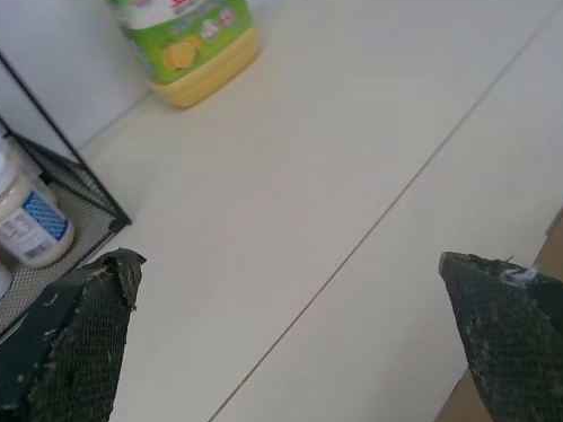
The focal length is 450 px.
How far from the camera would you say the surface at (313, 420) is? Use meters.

0.239 meters

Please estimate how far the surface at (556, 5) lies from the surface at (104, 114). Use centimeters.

49.4 centimeters

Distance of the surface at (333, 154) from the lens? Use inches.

15.1 inches

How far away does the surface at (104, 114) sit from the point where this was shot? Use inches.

21.4 inches

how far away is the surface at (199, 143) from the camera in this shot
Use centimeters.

46.6 centimeters

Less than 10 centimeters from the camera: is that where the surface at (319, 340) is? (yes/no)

no

